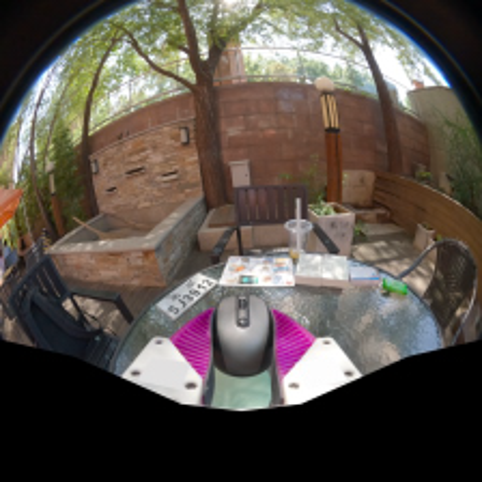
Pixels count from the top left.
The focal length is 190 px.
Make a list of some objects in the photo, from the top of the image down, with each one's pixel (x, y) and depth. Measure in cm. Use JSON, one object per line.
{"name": "wooden lamp post", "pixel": [330, 145], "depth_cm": 182.4}
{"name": "brown slatted chair", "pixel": [257, 205], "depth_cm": 122.1}
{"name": "stone planter", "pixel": [338, 227], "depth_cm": 164.3}
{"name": "clear plastic cup", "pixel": [295, 248], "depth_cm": 60.0}
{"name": "stone planter", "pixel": [151, 259], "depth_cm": 158.2}
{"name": "open magazine", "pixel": [239, 270], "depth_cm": 57.3}
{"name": "white book", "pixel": [321, 270], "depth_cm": 48.6}
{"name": "white book", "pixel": [369, 276], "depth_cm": 43.5}
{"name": "white license plate", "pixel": [190, 291], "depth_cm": 49.6}

